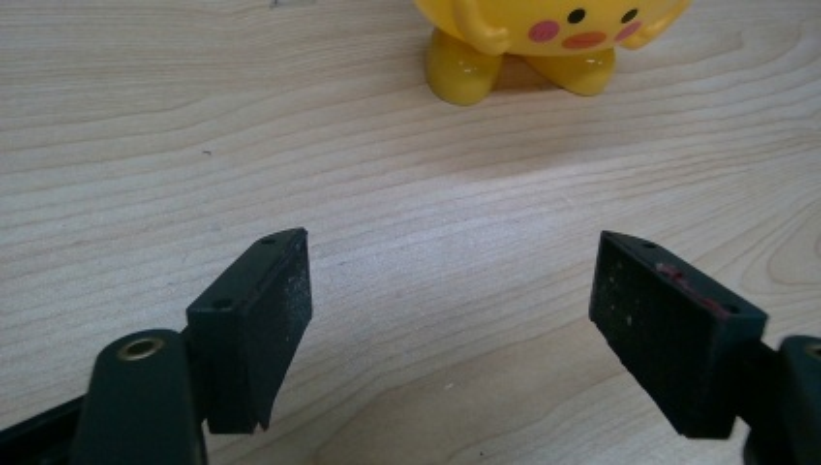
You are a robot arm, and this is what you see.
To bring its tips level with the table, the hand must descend 2.4 cm.
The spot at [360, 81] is 0.0 cm above the table.
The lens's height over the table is 12.5 cm.
